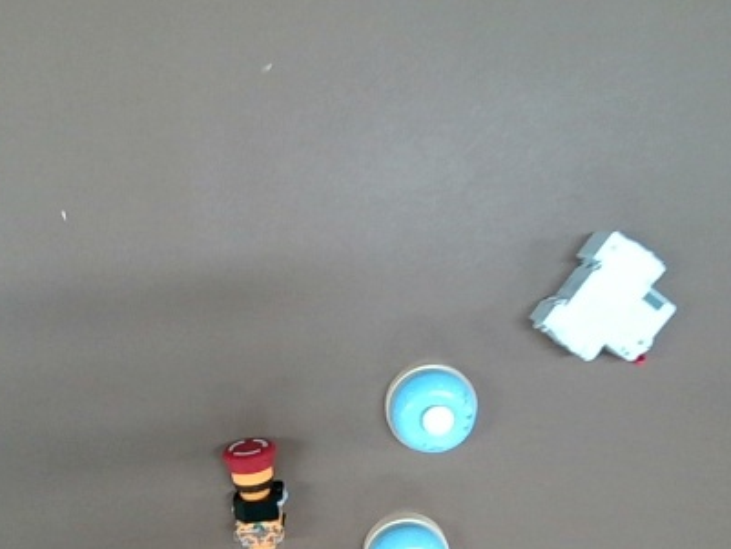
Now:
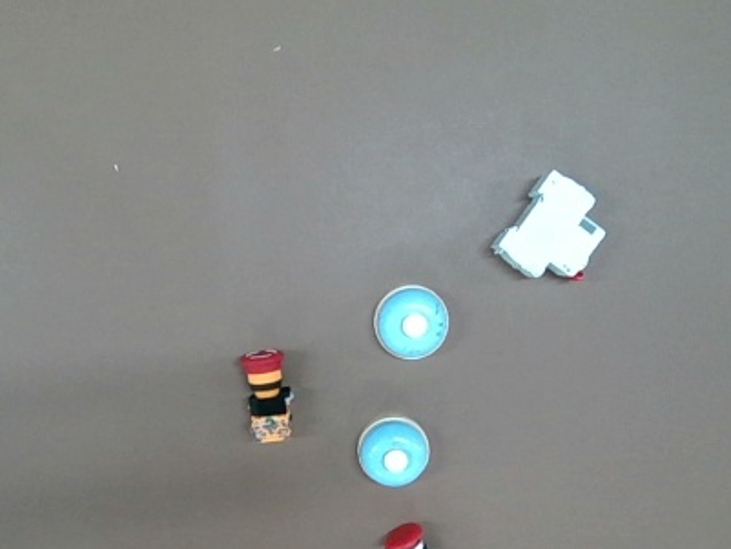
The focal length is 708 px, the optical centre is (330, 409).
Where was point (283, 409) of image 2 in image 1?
[275, 513]
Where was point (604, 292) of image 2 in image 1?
[669, 377]
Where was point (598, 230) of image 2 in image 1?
[667, 306]
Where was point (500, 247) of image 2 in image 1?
[544, 323]
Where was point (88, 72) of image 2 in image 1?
[25, 92]
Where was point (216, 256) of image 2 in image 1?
[190, 324]
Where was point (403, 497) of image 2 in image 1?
out of view
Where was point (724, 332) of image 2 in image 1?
out of view
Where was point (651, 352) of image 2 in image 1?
[717, 443]
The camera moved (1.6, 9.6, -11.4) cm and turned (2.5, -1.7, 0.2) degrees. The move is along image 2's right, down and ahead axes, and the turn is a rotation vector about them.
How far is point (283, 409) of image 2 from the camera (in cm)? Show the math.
Match in image 1: (275, 513)
Lens distortion: small
Corrected for the turn = (275, 513) rotated by (-2.5, 1.7, -0.2) degrees = (296, 545)
Disparity in y = 545 - 409 = 136 px
Pixels from centre = 545 - 409 = 136 px
Depth = (focal length × move down - pixels from centre × move ahead) / disparity = (708 × 9.6 - 136 × (-11.4)) / 136 = (6796.8 - (-1550.4)) / 136 = 8347.2 / 136 = 61.4 cm
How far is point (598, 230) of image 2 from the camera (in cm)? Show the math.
Match in image 1: (667, 306)
Lens distortion: small
Corrected for the turn = (667, 306) rotated by (-2.5, 1.7, -0.2) degrees = (691, 335)
Disparity in y = 335 - 230 = 105 px
Pixels from centre = 335 - 409 = -74 px
Depth = (focal length × move down - pixels from centre × move ahead) / disparity = (708 × 9.6 - (-74) × (-11.4)) / 105 = (6796.8 - 843.6) / 105 = 5953.2 / 105 = 56.7 cm
